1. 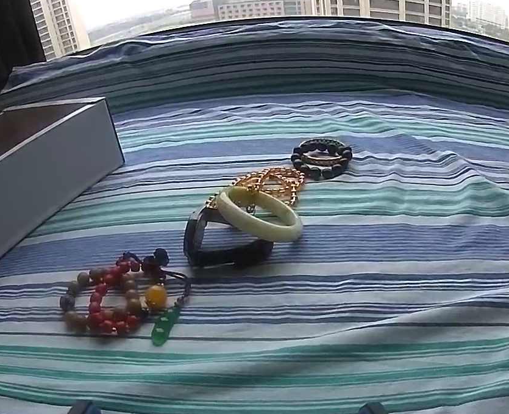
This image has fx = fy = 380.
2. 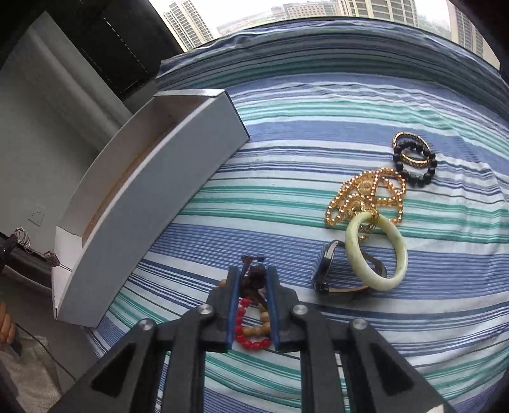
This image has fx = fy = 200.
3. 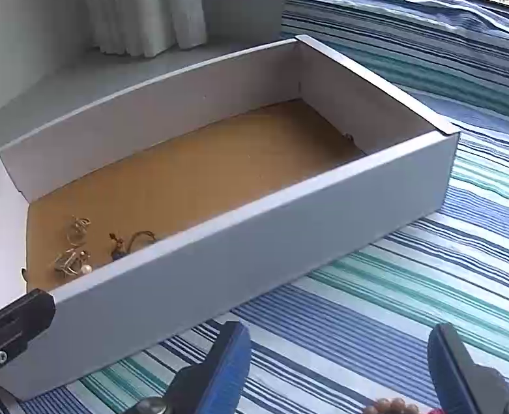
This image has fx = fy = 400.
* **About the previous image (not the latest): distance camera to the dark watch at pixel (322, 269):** 15.3 centimetres.
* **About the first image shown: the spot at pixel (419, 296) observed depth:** 25.9 centimetres.
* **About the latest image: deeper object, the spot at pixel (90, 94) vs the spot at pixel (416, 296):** The spot at pixel (90, 94).
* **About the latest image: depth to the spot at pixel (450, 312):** 31.2 centimetres.
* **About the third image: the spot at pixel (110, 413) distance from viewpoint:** 29.3 centimetres.
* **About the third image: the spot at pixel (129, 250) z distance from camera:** 42.3 centimetres.
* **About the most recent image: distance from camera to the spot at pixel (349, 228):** 35.3 centimetres.
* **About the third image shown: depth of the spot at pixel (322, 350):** 31.0 centimetres.
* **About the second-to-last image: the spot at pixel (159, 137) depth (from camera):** 45.5 centimetres.
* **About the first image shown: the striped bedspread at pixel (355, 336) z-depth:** 22.7 centimetres.
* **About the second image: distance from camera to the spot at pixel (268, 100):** 35.2 centimetres.
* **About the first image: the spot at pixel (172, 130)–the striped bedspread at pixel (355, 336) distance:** 45.4 centimetres.
